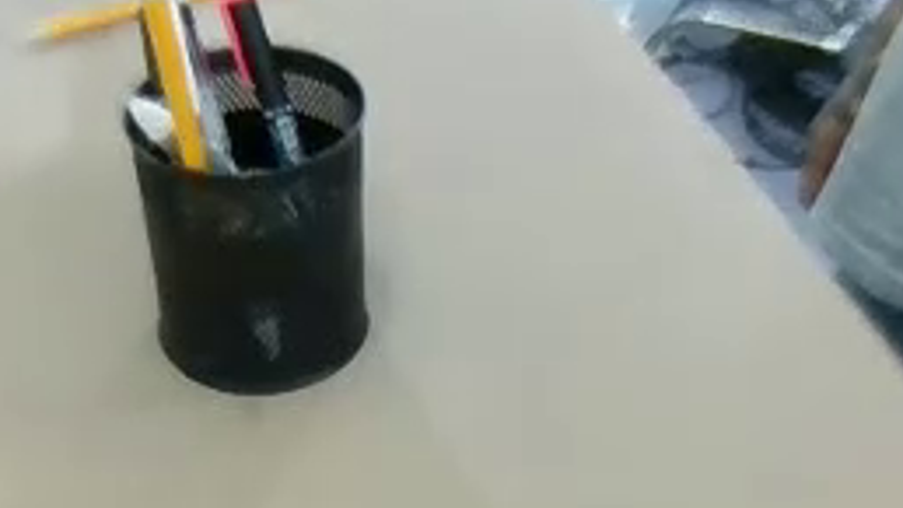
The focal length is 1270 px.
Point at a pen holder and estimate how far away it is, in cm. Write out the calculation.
Location: (257, 254)
Edges: (241, 76), (274, 389)
Span in pixels = sqrt((274 - 241)**2 + (389 - 76)**2) = 315 px
Physical span ~ 11.0 cm
Distance = focal length * physical span / span in pixels = 1270 * 11.0 / 315 = 44.3 cm
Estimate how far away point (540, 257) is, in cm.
50.7
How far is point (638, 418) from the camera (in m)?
0.446
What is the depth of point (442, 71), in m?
0.602
